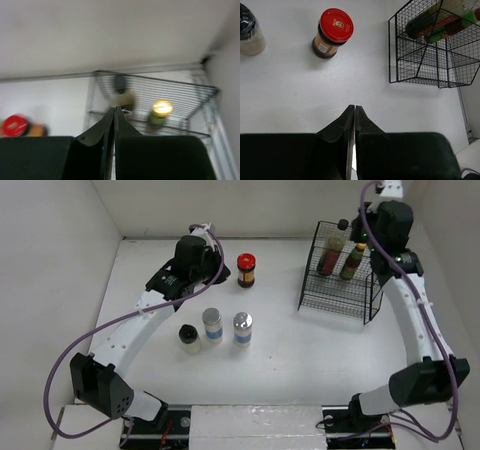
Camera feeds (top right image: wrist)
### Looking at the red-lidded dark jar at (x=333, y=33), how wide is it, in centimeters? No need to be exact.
6 centimeters.

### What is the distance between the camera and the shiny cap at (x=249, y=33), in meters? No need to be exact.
0.25 meters.

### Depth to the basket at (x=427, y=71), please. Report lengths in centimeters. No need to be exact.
57 centimeters.

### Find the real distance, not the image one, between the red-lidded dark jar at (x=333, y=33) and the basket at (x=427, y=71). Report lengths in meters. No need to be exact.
0.43 meters.

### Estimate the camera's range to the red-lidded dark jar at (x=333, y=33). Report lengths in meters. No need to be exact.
0.27 meters.

